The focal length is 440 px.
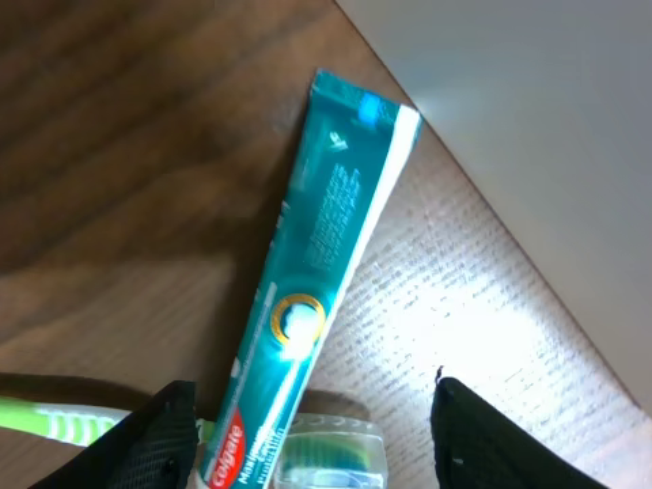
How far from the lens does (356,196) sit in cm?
12.5

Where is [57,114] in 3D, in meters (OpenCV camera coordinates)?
(-0.076, -0.037, 0.120)

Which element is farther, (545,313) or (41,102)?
(545,313)

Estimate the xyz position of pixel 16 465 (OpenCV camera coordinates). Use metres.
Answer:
(-0.107, 0.077, 0.146)

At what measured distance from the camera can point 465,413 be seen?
0.08 m

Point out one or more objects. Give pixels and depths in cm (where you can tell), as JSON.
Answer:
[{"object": "clear plastic cap", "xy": [329, 455]}, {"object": "teal toothpaste tube", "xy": [329, 231], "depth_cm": 12.5}]

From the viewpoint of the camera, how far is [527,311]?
0.16 m

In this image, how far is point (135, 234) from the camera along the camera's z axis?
0.13m

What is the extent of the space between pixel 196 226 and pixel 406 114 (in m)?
0.07

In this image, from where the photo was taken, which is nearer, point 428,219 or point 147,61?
point 147,61

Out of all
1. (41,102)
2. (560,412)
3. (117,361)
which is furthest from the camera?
(560,412)

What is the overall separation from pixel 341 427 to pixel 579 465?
0.332 ft

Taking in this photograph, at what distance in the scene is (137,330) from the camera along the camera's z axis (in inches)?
5.52

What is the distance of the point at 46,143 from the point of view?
122 mm

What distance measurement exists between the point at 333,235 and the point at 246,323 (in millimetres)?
45

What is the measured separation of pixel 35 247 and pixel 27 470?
82 mm

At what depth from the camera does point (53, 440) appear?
0.477 feet

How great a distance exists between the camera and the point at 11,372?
0.14 m
